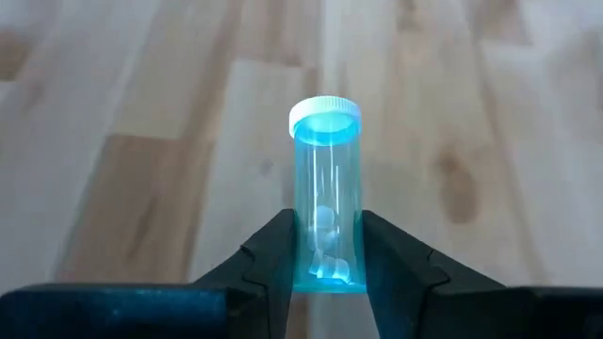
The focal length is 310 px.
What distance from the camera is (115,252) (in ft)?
0.358

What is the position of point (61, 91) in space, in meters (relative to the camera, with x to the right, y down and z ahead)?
(-0.105, -0.035, 0.132)

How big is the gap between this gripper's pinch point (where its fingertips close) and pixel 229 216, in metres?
0.041

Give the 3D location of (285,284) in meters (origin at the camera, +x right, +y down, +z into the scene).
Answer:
(-0.005, 0.028, 0.076)

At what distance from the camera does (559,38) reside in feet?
0.627

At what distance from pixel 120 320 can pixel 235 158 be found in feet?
0.321

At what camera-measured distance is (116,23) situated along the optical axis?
150 millimetres

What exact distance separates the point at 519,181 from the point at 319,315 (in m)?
0.113

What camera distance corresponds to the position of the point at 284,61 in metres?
0.154

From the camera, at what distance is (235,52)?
15.3 centimetres

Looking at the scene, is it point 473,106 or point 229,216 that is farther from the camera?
point 473,106

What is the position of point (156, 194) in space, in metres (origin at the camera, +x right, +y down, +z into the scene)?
(-0.058, 0.009, 0.119)

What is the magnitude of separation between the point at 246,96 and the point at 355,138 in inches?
2.40

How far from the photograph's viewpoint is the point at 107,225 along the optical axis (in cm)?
11.2

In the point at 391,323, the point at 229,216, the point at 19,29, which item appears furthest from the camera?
the point at 19,29

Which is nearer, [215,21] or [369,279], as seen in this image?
[369,279]

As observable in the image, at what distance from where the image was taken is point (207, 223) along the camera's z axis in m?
0.118

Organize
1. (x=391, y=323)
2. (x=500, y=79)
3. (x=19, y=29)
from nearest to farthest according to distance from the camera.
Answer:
(x=391, y=323)
(x=19, y=29)
(x=500, y=79)

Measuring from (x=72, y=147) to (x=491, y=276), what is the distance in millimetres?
179

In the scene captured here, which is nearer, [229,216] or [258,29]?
[229,216]

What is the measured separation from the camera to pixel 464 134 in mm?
151

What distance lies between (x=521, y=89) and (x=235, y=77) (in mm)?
156

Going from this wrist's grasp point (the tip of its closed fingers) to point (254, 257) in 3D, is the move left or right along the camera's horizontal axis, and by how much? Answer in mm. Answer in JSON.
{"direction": "left", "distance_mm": 21}

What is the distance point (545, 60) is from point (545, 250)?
0.390ft

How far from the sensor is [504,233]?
0.434 ft

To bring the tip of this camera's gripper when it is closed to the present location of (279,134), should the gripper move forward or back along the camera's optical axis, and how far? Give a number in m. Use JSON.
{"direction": "forward", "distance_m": 0.028}

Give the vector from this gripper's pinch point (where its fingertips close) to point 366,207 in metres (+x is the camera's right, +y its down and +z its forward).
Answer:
(0.016, -0.004, 0.019)
